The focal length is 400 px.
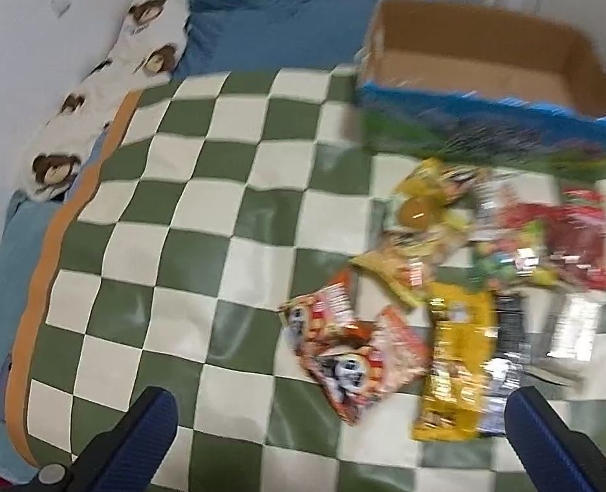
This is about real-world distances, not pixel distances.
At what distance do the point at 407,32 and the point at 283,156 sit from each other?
299 millimetres

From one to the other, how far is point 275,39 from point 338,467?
1219 mm

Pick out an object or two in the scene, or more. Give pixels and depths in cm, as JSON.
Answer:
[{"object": "green-and-cream checkered mat", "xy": [235, 248], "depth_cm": 45.9}]

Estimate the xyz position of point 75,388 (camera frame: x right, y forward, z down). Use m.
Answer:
(-0.274, 0.395, 0.162)

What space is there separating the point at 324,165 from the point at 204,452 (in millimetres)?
366

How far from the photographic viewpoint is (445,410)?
35.2 cm

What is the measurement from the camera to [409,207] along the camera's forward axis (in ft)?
1.43

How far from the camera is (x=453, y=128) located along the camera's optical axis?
1.431 ft

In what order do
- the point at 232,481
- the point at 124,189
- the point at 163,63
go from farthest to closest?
1. the point at 163,63
2. the point at 124,189
3. the point at 232,481

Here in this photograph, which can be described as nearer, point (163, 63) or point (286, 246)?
point (286, 246)

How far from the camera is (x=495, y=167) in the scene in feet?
1.53

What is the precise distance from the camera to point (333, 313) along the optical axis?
0.39 metres

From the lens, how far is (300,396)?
38.8 cm

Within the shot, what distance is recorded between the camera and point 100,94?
1.02 meters

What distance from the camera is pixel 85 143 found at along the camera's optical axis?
3.046ft

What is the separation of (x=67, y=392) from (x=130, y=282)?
0.516ft

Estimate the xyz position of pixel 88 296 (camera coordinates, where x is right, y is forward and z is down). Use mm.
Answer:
(-264, 437, 57)
